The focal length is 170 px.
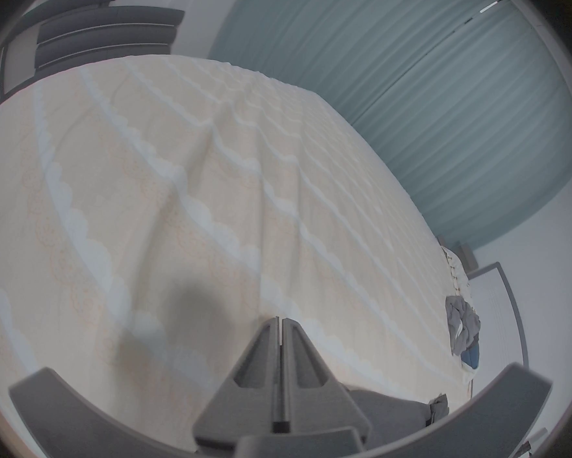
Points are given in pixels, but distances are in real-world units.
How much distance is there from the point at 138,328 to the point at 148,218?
0.067 meters

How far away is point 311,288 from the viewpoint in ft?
0.472

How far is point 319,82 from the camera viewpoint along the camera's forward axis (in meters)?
1.053

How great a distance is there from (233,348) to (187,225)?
87mm

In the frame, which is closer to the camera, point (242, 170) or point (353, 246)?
point (242, 170)

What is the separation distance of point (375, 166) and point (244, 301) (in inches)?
29.43

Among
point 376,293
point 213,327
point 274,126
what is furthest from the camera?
point 274,126

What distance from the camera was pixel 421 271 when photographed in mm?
392

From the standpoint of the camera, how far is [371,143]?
45.62 inches

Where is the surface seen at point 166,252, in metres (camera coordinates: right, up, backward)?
(-0.074, -0.014, -0.090)

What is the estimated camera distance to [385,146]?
1.124 meters

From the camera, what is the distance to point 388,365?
15.3 centimetres

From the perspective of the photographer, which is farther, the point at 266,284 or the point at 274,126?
the point at 274,126

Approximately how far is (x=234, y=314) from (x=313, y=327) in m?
0.068

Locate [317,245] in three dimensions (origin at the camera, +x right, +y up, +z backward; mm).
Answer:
(33, -17, -175)

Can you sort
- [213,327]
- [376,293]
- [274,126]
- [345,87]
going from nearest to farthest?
[213,327] → [376,293] → [274,126] → [345,87]

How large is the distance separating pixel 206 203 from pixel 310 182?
0.488ft

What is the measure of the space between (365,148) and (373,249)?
2.241 ft

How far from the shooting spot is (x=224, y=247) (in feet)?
0.379

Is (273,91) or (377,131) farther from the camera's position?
(377,131)

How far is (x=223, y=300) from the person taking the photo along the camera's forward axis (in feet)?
0.321

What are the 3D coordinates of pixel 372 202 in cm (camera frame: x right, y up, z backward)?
(19.7, 6.1, -35.8)

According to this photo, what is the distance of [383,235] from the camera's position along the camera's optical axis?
1.009 feet
